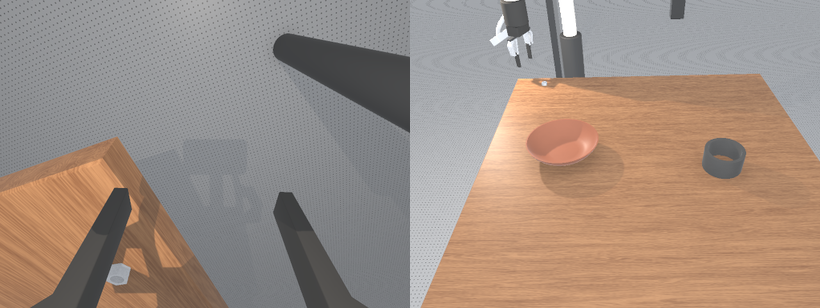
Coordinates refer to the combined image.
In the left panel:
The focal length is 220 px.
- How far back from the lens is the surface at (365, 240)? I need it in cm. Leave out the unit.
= 140.2
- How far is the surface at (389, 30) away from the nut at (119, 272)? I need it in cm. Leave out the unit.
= 106.7
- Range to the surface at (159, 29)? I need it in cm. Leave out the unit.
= 74.4
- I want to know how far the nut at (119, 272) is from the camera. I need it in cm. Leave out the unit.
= 16.7
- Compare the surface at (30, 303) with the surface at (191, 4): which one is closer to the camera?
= surface at (30, 303)
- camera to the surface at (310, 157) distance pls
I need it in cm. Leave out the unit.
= 104.4
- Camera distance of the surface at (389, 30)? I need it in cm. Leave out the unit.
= 75.9
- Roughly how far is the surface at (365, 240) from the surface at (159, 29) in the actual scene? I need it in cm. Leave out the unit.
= 168.8
